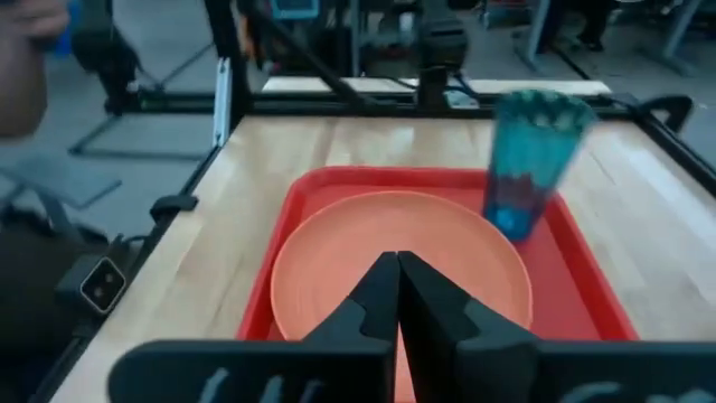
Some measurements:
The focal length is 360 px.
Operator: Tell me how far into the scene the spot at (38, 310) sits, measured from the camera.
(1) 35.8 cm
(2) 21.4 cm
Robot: 1
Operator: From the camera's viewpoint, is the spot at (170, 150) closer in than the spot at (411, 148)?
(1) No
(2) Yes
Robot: 1
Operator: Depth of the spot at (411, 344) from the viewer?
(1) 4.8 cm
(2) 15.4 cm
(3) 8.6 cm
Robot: 3
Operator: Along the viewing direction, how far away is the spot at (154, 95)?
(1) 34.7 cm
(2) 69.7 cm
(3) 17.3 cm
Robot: 2
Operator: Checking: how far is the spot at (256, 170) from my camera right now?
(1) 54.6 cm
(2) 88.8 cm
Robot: 1
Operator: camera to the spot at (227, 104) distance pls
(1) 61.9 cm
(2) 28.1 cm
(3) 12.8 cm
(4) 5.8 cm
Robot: 1
